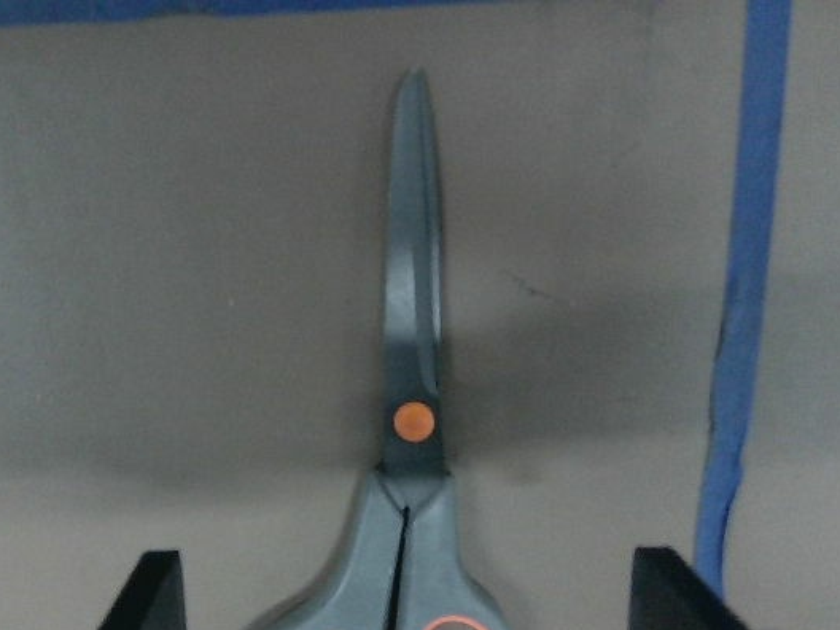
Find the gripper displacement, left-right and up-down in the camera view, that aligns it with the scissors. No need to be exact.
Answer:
3 millimeters to the right, then 22 millimeters up
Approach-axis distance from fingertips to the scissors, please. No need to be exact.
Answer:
roughly 34 millimeters
